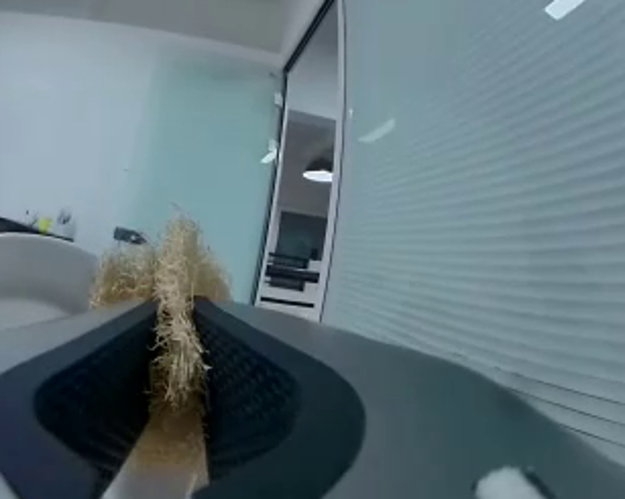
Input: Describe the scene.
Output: A bristly, straw-coloured object stands out in the foreground between dark, textured gripper jaws. Behind it is an indoor room with pale green glassy panels, one with horizontal stripes. A white curved object is partly visible at the left.
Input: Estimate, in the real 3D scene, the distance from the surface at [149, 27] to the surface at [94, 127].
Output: 0.94 metres
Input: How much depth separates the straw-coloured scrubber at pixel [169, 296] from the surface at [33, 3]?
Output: 1.11 metres
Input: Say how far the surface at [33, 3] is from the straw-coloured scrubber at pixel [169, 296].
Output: 3.04 metres
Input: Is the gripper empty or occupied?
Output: It is occupied, with a bristly object between its jaws.
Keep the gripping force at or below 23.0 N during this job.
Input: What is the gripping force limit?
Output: The gripping force limit is 23.0 N.
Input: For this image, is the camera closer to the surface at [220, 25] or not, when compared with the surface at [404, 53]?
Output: no
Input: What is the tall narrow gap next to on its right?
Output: It is next to a pale panel with horizontal stripes.
